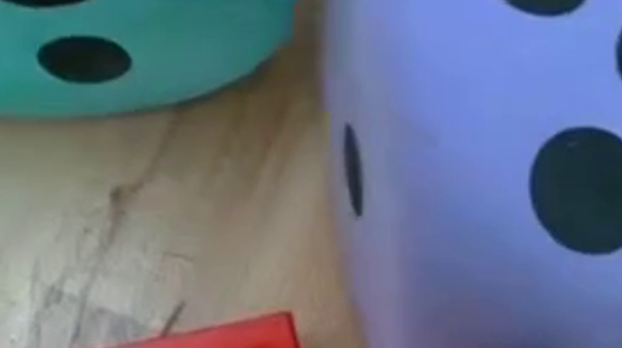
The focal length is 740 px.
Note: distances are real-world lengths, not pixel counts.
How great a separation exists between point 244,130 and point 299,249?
0.03 m

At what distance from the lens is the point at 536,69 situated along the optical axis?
95 mm

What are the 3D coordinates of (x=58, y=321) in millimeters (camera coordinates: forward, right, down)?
(162, -52, 31)

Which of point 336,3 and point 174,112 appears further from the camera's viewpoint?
point 174,112

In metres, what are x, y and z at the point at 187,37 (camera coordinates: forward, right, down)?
(0.150, -0.022, -0.025)

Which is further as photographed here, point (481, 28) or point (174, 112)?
point (174, 112)

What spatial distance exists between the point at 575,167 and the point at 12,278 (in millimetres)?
122

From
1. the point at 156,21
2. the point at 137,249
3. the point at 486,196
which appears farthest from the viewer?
the point at 137,249

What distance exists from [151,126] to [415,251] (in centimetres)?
9.7

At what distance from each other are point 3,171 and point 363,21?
0.333 ft

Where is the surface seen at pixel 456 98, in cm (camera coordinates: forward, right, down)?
(9.4, 1.9, -1.0)

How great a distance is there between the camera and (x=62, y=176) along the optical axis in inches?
6.75

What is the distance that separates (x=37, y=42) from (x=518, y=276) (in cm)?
9.9

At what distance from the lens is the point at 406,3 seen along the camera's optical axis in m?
0.10

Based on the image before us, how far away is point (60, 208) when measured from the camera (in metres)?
0.17

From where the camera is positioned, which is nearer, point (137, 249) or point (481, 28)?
point (481, 28)

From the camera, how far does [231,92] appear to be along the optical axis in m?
0.18

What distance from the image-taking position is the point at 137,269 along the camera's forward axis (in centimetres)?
16.6

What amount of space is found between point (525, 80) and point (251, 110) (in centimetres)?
9.3

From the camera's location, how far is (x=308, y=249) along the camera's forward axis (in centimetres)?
16.9

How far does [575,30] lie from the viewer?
0.10 metres

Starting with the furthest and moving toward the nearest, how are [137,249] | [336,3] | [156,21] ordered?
[137,249]
[156,21]
[336,3]

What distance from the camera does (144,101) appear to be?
169 mm
